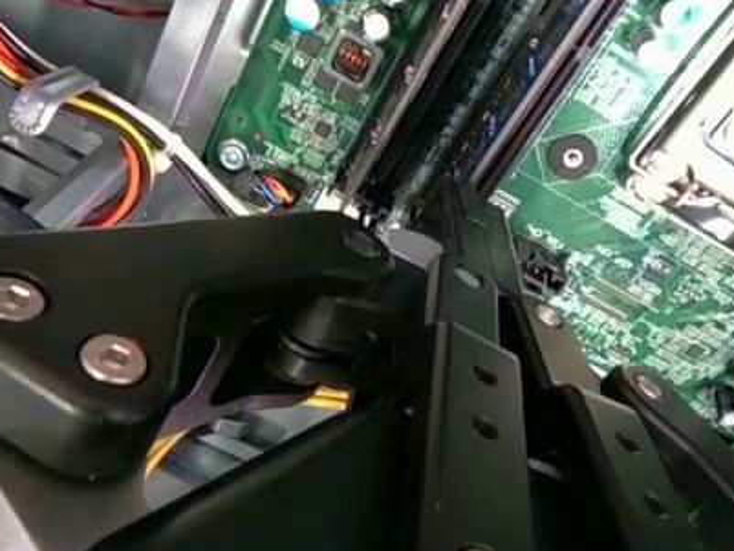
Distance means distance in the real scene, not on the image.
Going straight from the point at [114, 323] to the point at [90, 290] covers 0.6 centimeters.
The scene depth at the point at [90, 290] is 8.5 centimeters.
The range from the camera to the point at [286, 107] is 17.9 centimeters.
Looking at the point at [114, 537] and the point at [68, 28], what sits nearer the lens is the point at [114, 537].
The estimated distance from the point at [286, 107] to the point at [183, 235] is 8.6 centimeters.
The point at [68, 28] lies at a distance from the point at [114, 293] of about 13.3 centimeters.
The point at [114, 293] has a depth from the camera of 8.6 centimeters.
